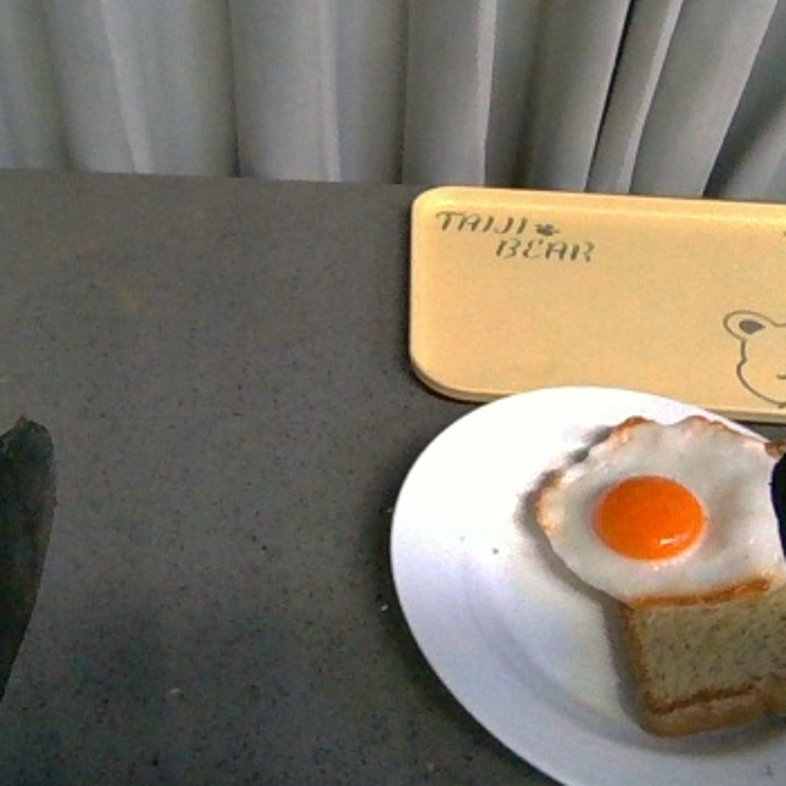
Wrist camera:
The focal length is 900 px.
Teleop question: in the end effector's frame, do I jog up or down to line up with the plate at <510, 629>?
down
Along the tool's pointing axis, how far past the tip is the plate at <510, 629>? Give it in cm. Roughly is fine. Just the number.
16
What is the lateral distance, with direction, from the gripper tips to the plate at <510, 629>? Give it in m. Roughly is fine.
right by 0.06
